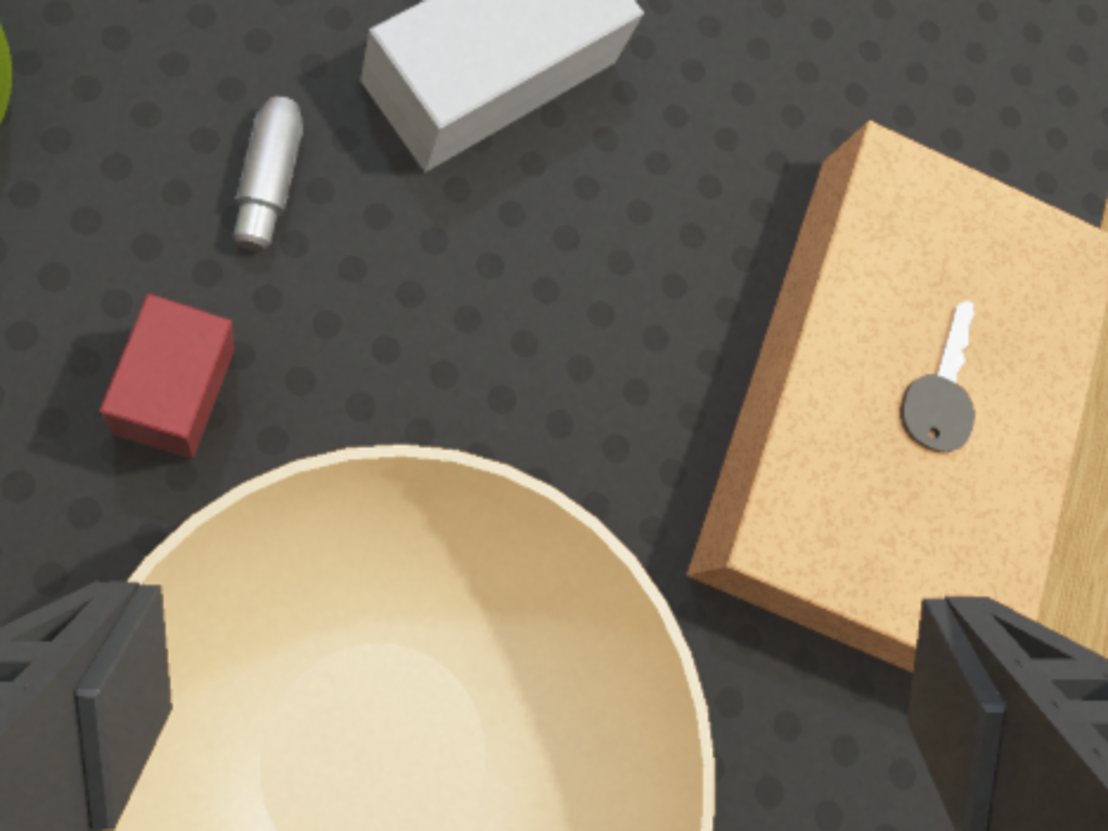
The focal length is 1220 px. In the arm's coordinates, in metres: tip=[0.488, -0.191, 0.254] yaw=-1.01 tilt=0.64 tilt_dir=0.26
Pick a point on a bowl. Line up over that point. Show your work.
Bowl: pixel (415, 678)
Where the gripper would land if lowered straight down: (354, 666)
Offset right in the image ≈ 0.019 m
Offset up in the image ≈ -0.004 m
Image right, in the arm's axes = (cos(yaw), sin(yaw)) = (cos(-1.01), sin(-1.01)) = (0.532, -0.847)
Image up, in the arm's axes = (-sin(yaw), cos(yaw)) = (0.847, 0.532)
Move = offset right × image right + offset up × image up = 0.019 × (0.532, -0.847) + (-0.004) × (0.847, 0.532) = (0.007, -0.018) m
Target = tip + move = (0.488, -0.191) + (0.007, -0.018) = (0.495, -0.209) m
Length of the move = √(0.007² + (-0.018)²) = 0.019 m
Lined up already (within 0.02 m)? 0.019 < 0.02, so yes
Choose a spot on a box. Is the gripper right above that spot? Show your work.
Box: pixel (841, 375)
Where the gripper would land if lowered straight down: (354, 666)
Offset right in the image ≈ 0.152 m
Offset up in the image ≈ 0.095 m
Image right, in the arm's axes = (cos(yaw), sin(yaw)) = (cos(-1.01), sin(-1.01)) = (0.532, -0.847)
Image up, in the arm's axes = (-sin(yaw), cos(yaw)) = (0.847, 0.532)
Move = offset right × image right + offset up × image up = 0.152 × (0.532, -0.847) + 0.095 × (0.847, 0.532) = (0.161, -0.078) m
Target = tip + move = (0.488, -0.191) + (0.161, -0.078) = (0.649, -0.269) m
Length of the move = √(0.161² + (-0.078)²) = 0.179 m
Lined up (within 0.02 m)? 0.179 ≥ 0.02, so no
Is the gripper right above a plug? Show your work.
Plug: pixel (268, 171)
Where the gripper would land if lowered straight down: (354, 666)
Offset right in the image ≈ -0.039 m
Offset up in the image ≈ 0.157 m
Image right, in the arm's axes = (cos(yaw), sin(yaw)) = (cos(-1.01), sin(-1.01)) = (0.532, -0.847)
Image up, in the arm's axes = (-sin(yaw), cos(yaw)) = (0.847, 0.532)
Move = offset right × image right + offset up × image up = -0.039 × (0.532, -0.847) + 0.157 × (0.847, 0.532) = (0.112, 0.117) m
Target = tip + move = (0.488, -0.191) + (0.112, 0.117) = (0.600, -0.074) m
Length of the move = √(0.112² + 0.117²) = 0.162 m
Lined up (within 0.02 m)? 0.162 ≥ 0.02, so no
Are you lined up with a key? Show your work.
Key: pixel (941, 396)
Where the gripper would land if lowered straight down: (354, 666)
Offset right in the image ≈ 0.186 m
Offset up in the image ≈ 0.090 m
Image right, in the arm's axes = (cos(yaw), sin(yaw)) = (cos(-1.01), sin(-1.01)) = (0.532, -0.847)
Image up, in the arm's axes = (-sin(yaw), cos(yaw)) = (0.847, 0.532)
Move = offset right × image right + offset up × image up = 0.186 × (0.532, -0.847) + 0.090 × (0.847, 0.532) = (0.175, -0.110) m
Target = tip + move = (0.488, -0.191) + (0.175, -0.110) = (0.663, -0.301) m
Length of the move = √(0.175² + (-0.110)²) = 0.207 m
Lined up (within 0.02 m)? 0.207 ≥ 0.02, so no
